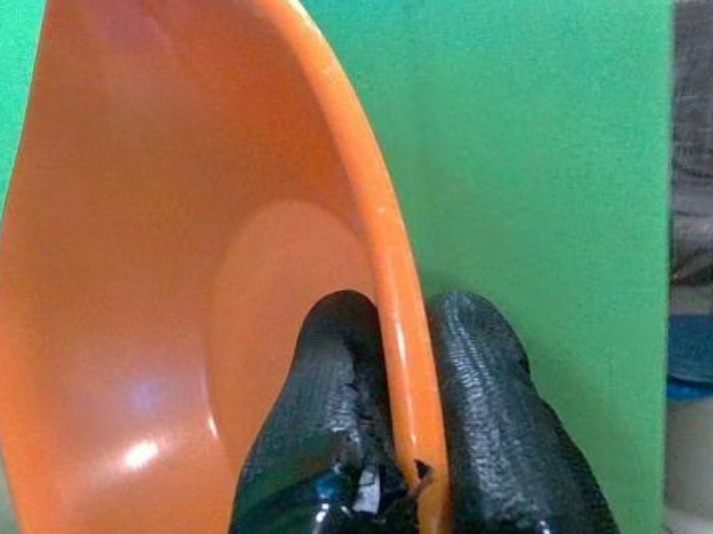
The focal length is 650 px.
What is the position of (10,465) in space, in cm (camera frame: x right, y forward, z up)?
(-11.1, 20.7, -6.4)

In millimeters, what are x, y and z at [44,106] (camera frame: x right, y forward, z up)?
(-82, 168, 42)

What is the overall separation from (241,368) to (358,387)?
0.119 meters

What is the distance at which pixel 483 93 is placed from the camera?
251 millimetres

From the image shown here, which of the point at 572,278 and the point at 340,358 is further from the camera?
the point at 572,278

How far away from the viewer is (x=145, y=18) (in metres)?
0.130

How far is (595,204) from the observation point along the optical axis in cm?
25.1

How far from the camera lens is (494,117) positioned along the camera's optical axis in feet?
0.830

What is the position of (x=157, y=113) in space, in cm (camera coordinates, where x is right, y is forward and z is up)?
(-4.8, 15.5, 3.7)

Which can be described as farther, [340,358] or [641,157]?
[641,157]

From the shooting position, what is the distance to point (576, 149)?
0.246 m

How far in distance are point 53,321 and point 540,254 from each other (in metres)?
0.184

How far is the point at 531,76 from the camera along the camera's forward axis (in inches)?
9.52

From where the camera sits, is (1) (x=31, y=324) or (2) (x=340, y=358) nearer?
(2) (x=340, y=358)

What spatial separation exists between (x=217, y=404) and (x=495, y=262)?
135mm

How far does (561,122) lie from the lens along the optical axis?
24.4cm

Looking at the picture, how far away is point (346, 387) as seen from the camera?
0.068 m

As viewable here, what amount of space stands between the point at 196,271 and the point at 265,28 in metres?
0.110

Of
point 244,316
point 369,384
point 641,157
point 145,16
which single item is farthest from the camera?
point 641,157

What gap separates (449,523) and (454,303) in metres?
0.029

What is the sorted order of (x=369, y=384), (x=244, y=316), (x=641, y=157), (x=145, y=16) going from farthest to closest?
(x=641, y=157) > (x=244, y=316) > (x=145, y=16) > (x=369, y=384)

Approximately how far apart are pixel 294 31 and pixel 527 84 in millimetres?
186

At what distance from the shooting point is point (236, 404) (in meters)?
0.188
